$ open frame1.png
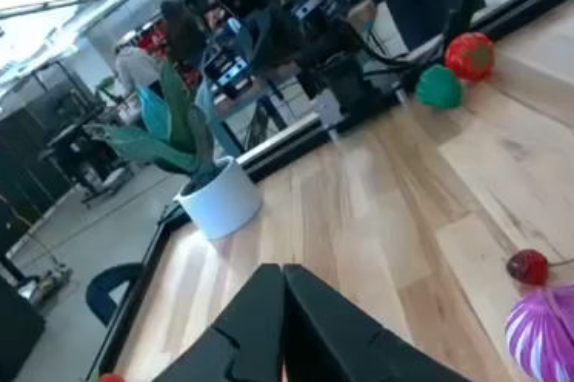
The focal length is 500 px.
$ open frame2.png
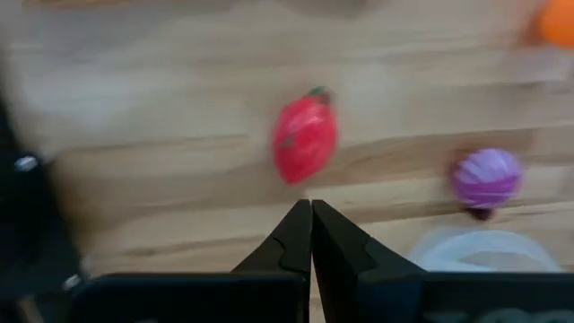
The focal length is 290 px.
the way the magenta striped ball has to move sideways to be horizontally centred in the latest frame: left.
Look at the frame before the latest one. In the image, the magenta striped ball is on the right.
